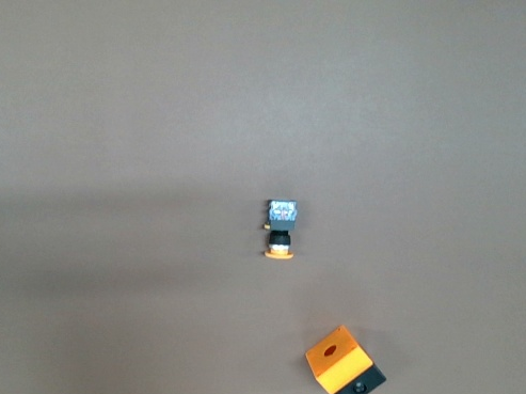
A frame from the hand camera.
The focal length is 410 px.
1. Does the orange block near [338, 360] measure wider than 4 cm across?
yep
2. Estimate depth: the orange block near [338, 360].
544 mm
